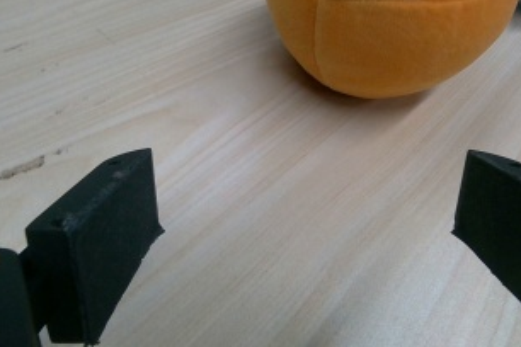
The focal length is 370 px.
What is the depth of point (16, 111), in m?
0.175
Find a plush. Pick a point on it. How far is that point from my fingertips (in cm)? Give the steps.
Where the fingertips would meet: pixel (305, 167), depth ≈ 11.4 cm
Plush: pixel (390, 5), depth ≈ 14.7 cm
Forward = object depth − fingertip depth = 14.7 − 11.4 = 3.3 cm
Right of the fingertips ≈ 3.7 cm
Down from the fingertips ≈ -6.2 cm
Straight-line distance = √(forward² + right² + down²) = √(3.3² + 3.7² + (-6.2)²) = 7.9 cm
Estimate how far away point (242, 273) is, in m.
0.142
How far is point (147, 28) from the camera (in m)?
0.234
